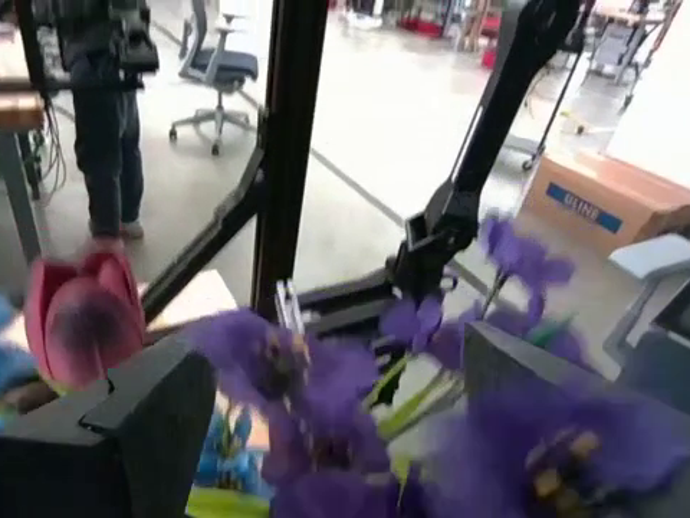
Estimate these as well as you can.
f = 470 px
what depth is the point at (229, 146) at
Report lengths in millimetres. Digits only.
3207
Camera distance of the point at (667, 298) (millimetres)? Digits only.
1348
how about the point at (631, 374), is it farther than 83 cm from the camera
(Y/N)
Y
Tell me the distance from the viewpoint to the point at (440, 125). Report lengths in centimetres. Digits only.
417.8
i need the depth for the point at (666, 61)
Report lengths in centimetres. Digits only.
290.7
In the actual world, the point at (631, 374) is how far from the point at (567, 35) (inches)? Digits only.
38.2
